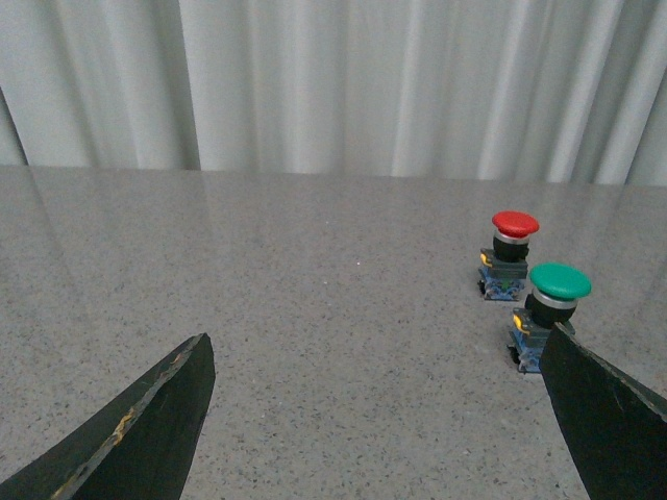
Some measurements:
claw tip to the green button @ [552, 314] distance: 220 mm.
